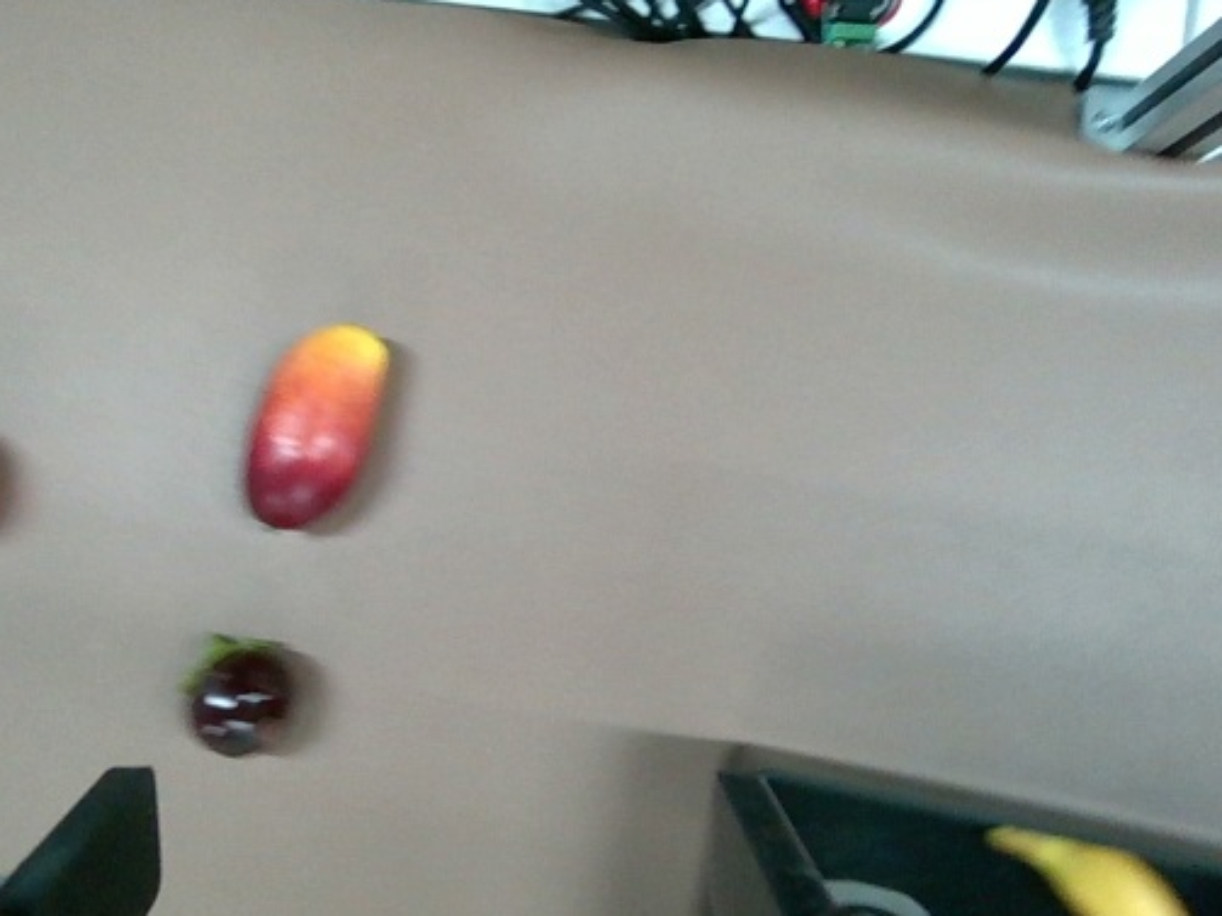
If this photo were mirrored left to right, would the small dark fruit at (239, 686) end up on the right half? Yes
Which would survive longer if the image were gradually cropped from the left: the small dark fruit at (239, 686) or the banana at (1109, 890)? The banana
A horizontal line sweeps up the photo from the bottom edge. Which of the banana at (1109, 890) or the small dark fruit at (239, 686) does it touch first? The banana
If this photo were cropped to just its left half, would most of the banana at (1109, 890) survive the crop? No
